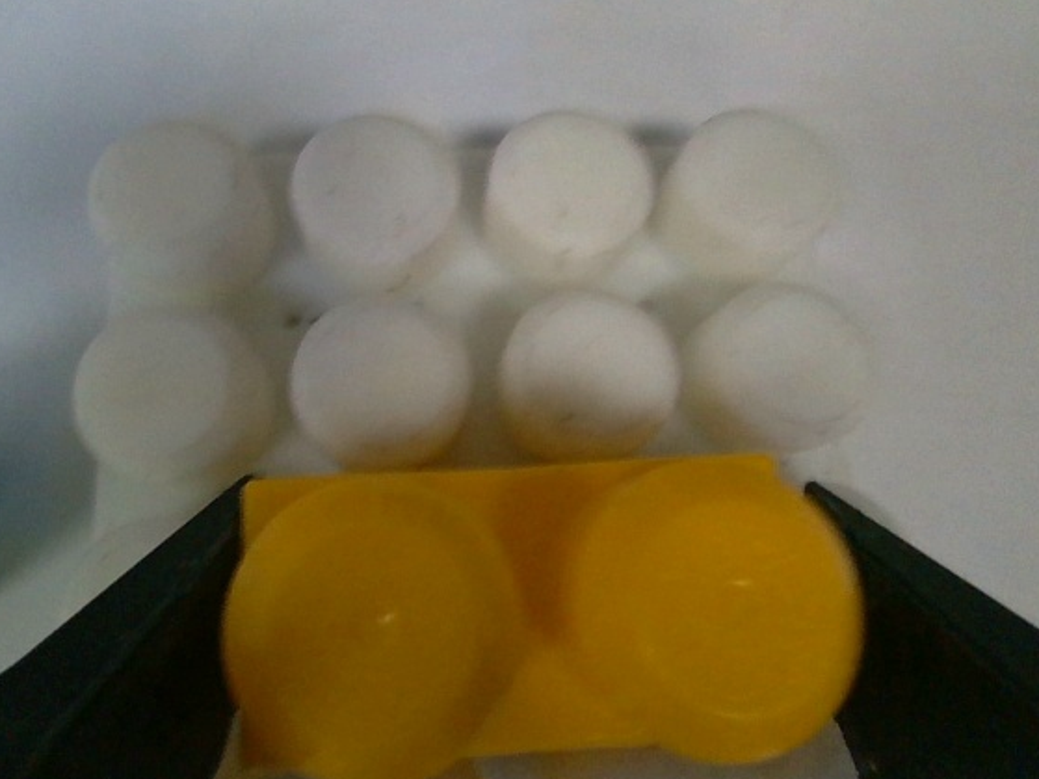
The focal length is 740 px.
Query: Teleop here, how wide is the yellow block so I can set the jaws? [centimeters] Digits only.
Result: 3.0
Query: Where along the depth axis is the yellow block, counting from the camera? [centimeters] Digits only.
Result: 6.7
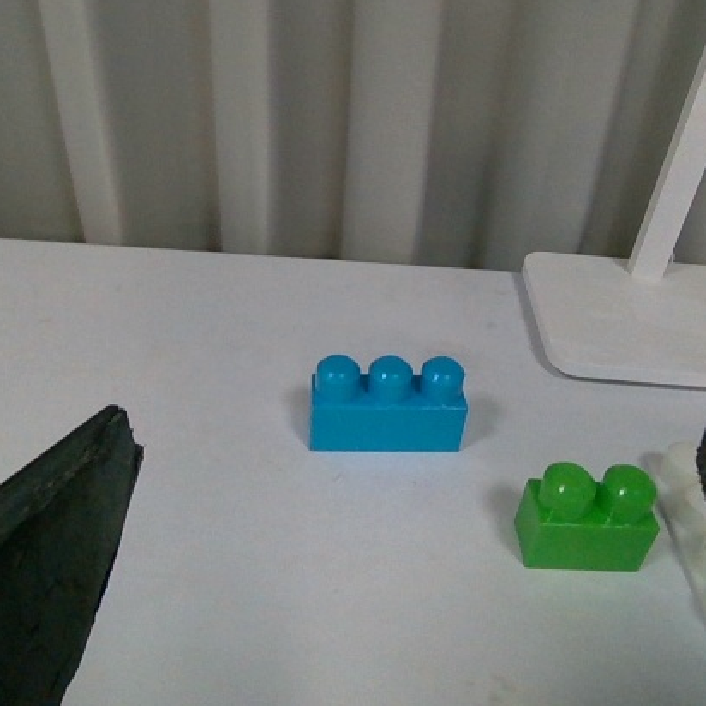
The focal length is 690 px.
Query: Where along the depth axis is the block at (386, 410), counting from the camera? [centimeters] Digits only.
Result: 42.0
